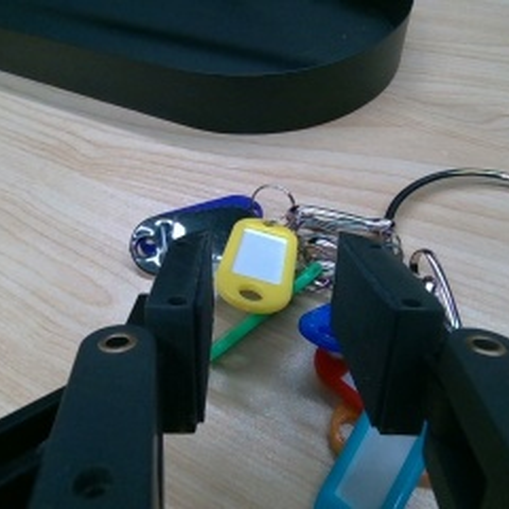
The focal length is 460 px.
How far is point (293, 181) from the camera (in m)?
0.19
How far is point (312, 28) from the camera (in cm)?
26.3
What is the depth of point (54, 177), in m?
0.20
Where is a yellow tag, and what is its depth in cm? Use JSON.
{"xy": [255, 274], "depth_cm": 13.0}
